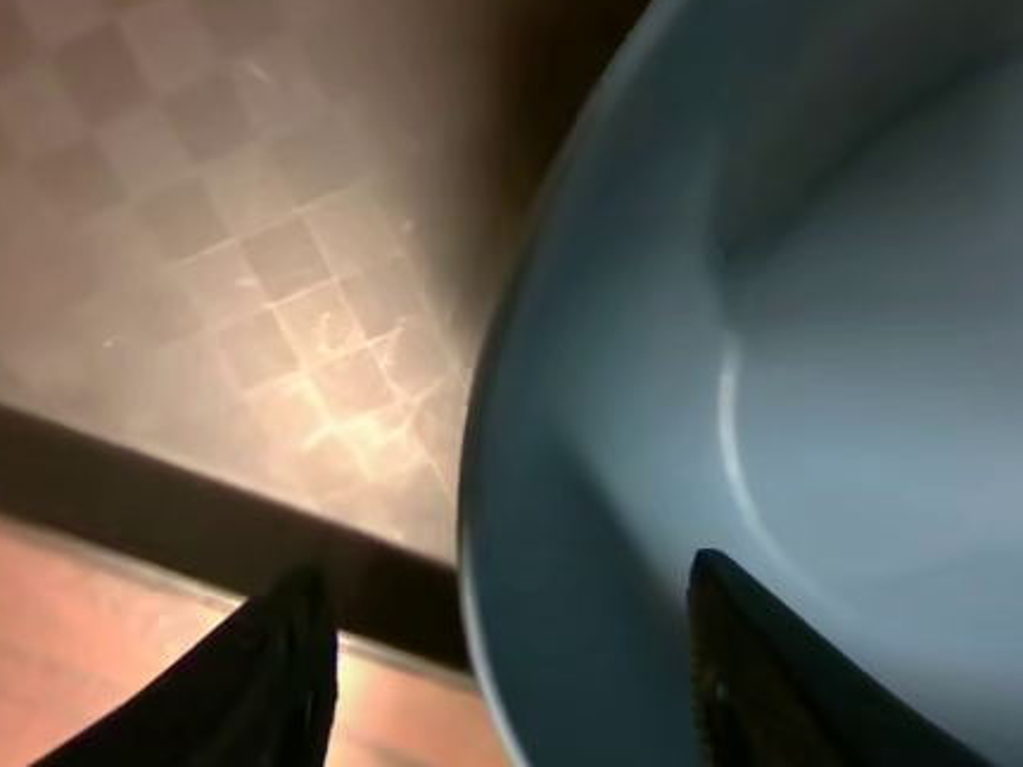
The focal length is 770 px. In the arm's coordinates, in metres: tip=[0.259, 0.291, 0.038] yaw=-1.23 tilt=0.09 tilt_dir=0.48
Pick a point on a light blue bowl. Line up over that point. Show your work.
Light blue bowl: pixel (872, 366)
Going straight down, the gripper lands at: (492, 607)
Gap right in the picture ≈ 0.067 m
Gap up in the picture ≈ 0.013 m
Picture right, in the arm's axes = (cos(yaw), sin(yaw)) = (cos(-1.23), sin(-1.23)) = (0.334, -0.942)
Picture up, in the arm's axes = (-sin(yaw), cos(yaw)) = (0.942, 0.334)
Move = gap right × picture right + gap up × picture up = 0.067 × (0.334, -0.942) + 0.013 × (0.942, 0.334) = (0.035, -0.059) m
Target = tip + move = (0.259, 0.291) + (0.035, -0.059) = (0.294, 0.232) m
Distance to move = √(0.035² + (-0.059)²) = 0.069 m
Lined up before moving (within 0.02 m)? 0.069 ≥ 0.02, so no
